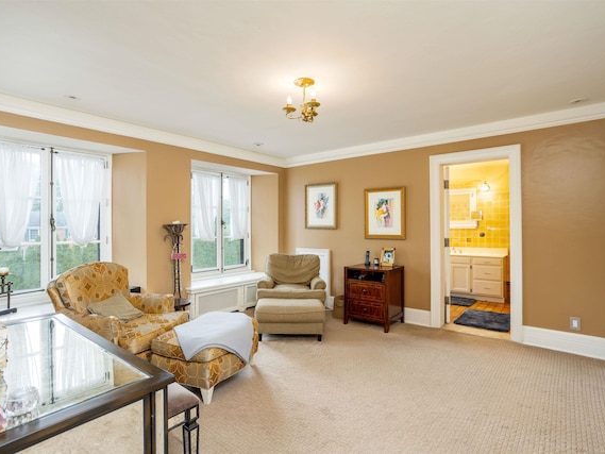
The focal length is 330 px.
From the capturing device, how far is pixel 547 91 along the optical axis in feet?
10.1

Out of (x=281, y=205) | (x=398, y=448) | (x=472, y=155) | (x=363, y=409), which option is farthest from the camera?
(x=281, y=205)

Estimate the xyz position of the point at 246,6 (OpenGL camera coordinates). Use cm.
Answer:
(-31, 122, -182)

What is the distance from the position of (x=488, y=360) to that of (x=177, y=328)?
3090 millimetres

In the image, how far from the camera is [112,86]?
9.26 ft

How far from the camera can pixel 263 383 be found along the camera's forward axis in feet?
9.55

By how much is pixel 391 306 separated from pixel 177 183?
3.32m

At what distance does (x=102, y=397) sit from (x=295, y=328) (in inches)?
115

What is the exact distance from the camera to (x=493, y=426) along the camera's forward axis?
230 cm

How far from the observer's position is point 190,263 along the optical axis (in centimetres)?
464

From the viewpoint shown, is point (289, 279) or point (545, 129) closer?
point (545, 129)

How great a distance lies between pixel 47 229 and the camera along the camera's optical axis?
12.2 feet

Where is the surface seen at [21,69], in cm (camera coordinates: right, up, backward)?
(-218, 122, -250)

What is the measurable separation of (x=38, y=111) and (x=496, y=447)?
4.67m

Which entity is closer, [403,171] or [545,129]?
[545,129]

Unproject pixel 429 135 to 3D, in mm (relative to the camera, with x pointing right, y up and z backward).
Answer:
(1686, 1223, -4450)

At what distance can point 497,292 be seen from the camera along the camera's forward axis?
5.92 meters

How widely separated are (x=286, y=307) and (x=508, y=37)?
3171mm

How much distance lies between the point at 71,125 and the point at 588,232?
5542 mm

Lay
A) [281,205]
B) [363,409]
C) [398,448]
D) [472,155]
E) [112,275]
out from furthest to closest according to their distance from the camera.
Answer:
1. [281,205]
2. [472,155]
3. [112,275]
4. [363,409]
5. [398,448]

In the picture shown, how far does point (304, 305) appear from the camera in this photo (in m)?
3.92

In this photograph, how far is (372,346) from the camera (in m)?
3.80

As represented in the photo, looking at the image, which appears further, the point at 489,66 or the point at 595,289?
the point at 595,289
